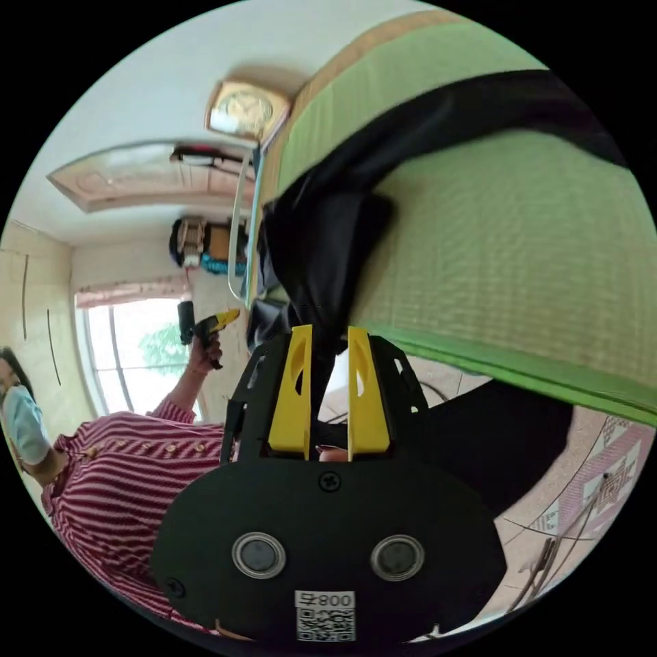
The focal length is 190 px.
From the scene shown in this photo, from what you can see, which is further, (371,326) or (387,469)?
(371,326)

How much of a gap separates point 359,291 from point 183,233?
234.3cm

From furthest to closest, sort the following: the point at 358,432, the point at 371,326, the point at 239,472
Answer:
1. the point at 371,326
2. the point at 358,432
3. the point at 239,472

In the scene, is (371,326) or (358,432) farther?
(371,326)

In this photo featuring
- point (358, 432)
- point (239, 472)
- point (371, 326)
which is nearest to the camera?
point (239, 472)

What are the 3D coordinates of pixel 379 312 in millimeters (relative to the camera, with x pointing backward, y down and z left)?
(-238, -26, -60)

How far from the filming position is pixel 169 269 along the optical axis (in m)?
2.185

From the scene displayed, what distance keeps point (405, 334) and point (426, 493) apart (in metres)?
0.185

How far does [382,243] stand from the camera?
0.744ft

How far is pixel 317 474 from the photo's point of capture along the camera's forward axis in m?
0.046

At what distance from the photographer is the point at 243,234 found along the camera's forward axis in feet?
6.759

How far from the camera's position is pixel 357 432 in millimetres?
65

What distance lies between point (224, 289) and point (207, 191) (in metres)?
1.758

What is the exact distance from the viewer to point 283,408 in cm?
7.1

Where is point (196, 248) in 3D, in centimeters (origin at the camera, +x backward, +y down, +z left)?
(-176.4, -96.4, 156.7)

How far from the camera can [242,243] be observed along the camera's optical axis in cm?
207.9

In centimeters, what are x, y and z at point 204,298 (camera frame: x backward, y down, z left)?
(-262.9, -53.8, 202.5)

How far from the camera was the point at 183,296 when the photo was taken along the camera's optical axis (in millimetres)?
2371

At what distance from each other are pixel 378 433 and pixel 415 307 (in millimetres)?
166

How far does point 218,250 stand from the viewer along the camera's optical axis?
203.8 centimetres

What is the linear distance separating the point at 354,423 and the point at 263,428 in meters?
0.034

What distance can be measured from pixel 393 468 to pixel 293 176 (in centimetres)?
67.7
